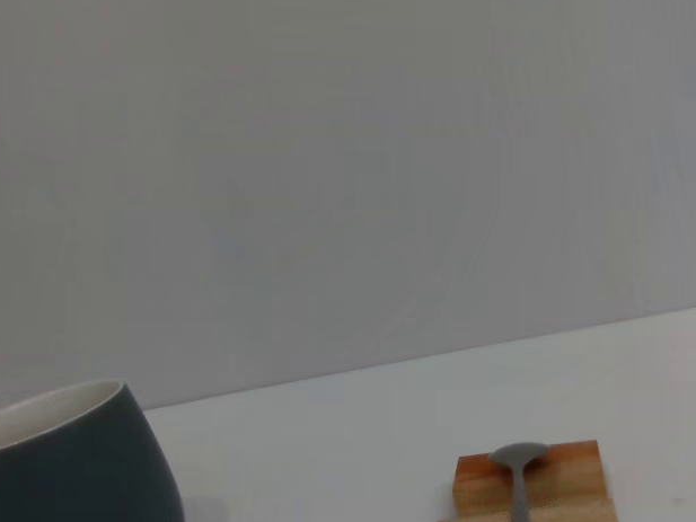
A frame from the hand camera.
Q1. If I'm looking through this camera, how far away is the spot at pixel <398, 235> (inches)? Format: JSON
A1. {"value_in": 20.0}

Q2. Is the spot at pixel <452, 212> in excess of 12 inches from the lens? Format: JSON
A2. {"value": true}

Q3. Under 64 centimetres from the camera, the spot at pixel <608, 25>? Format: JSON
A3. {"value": true}

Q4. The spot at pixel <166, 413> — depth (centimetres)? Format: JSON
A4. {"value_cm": 56.0}

